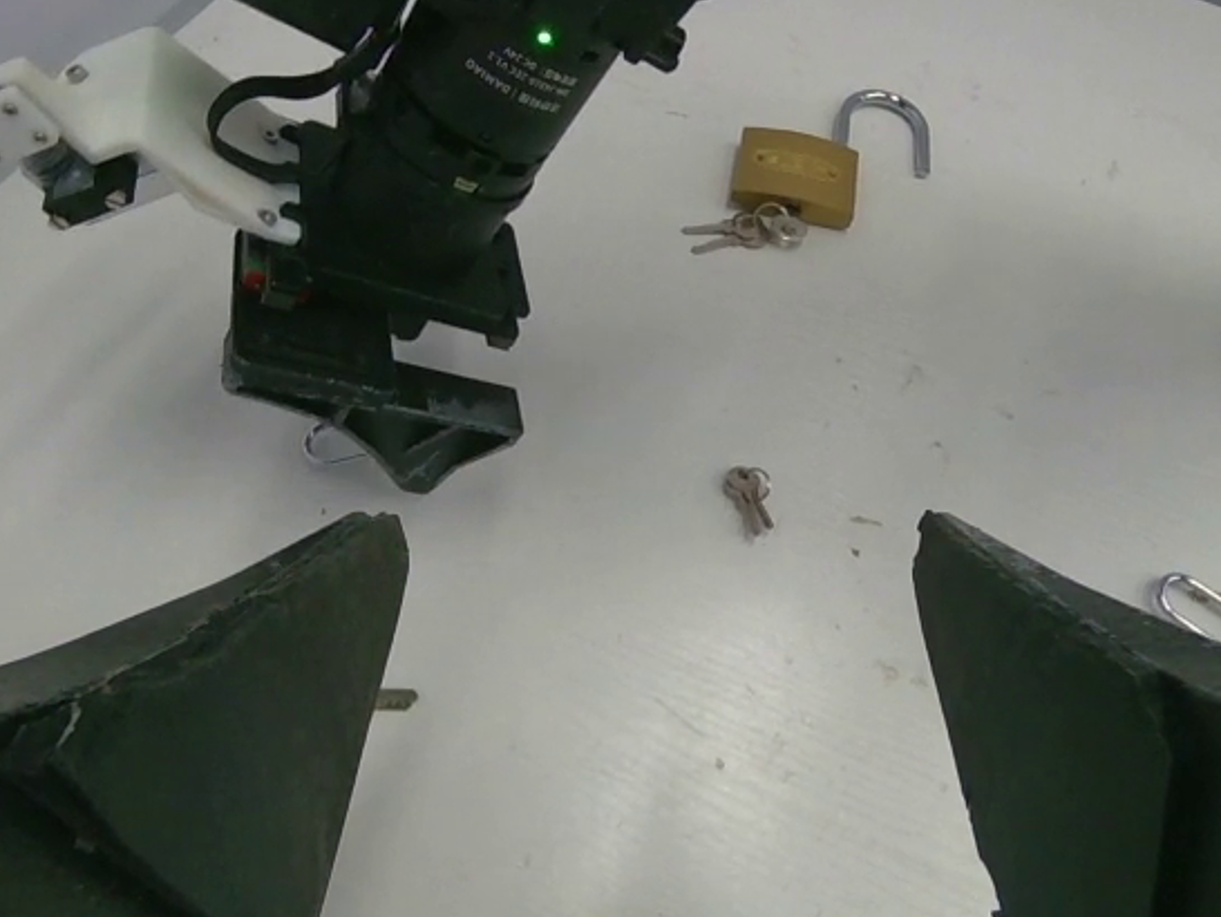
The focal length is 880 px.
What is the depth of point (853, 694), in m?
0.361
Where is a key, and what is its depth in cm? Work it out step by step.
Location: (745, 484)
Edge pixels: (738, 468), (768, 528)
Apparent size = sqrt((768 - 738)^2 + (528 - 468)^2) = 67 px
Actual size ≈ 3.1 cm
Distance = focal length * actual size / apparent size = 880 * 3.1 / 67 = 40.7 cm
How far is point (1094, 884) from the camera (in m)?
0.087
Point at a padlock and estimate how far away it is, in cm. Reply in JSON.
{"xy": [799, 171], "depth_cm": 47.4}
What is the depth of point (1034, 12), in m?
0.588
